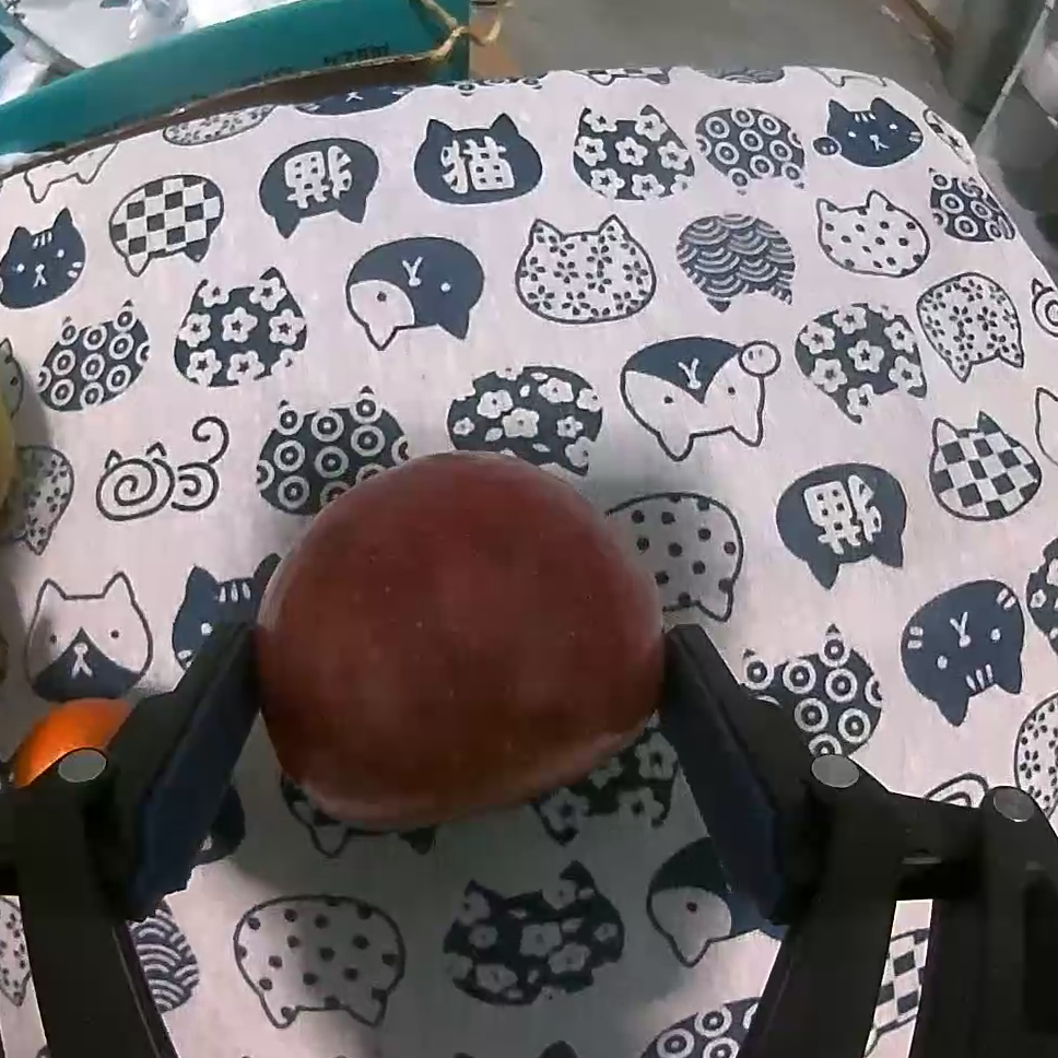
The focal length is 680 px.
Depth of the cat-print tablecloth at <705, 280> from the viewer in millimetres? Number only. If it isn't there, say 'not visible'.

192

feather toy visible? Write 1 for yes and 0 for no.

0

